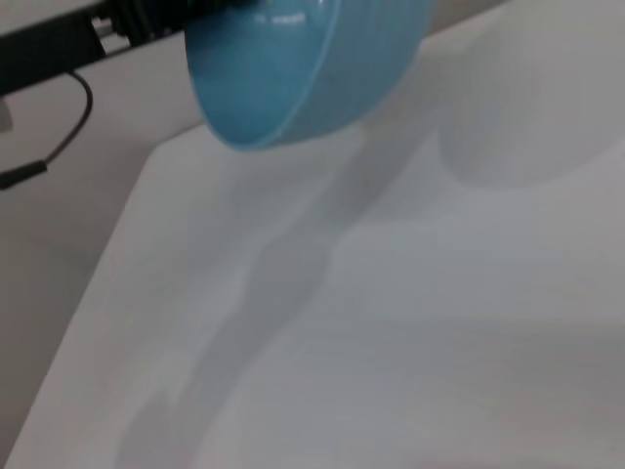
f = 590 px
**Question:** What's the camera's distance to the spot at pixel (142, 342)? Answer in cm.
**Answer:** 56.4

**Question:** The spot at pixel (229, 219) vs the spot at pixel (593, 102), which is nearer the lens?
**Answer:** spot at pixel (593, 102)

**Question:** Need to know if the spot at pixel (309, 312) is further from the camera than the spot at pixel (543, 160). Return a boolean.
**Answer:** true

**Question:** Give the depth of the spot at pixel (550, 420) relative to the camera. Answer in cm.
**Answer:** 24.5

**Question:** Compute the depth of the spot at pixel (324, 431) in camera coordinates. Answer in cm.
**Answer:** 33.5

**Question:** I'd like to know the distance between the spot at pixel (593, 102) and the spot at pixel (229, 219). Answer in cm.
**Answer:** 33.8

